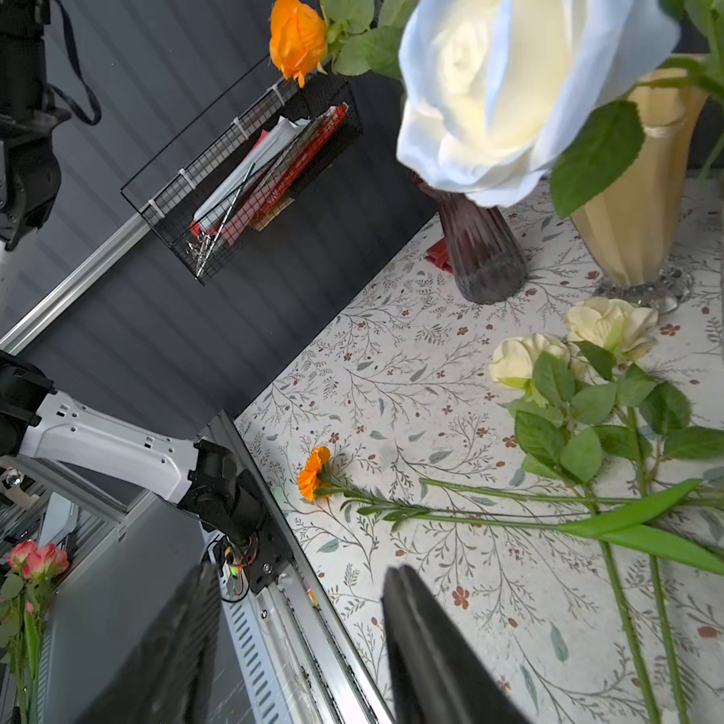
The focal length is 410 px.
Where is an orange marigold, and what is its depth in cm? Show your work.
Pixel: (295, 23)
Opposite edges: (269, 43), (326, 43)
Apparent size = 326 - 269 = 57 px
True size ≈ 5.5 cm
Distance = focal length · true size / apparent size = 410 · 5.5 / 57 = 39.6 cm
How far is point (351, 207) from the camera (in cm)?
87.5
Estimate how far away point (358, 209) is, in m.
0.883
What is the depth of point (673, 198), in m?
0.385
